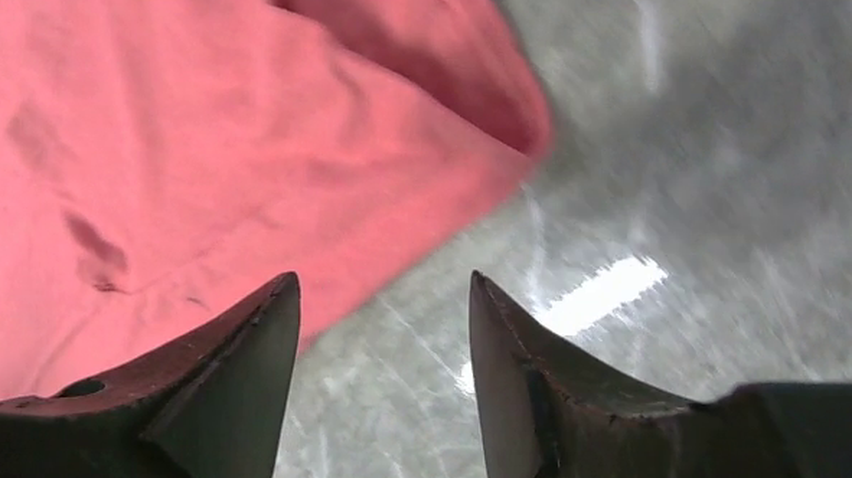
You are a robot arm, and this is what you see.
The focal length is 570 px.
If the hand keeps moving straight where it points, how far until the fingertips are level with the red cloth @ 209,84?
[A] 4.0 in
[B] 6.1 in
[A]
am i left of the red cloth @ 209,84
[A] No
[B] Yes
[A]
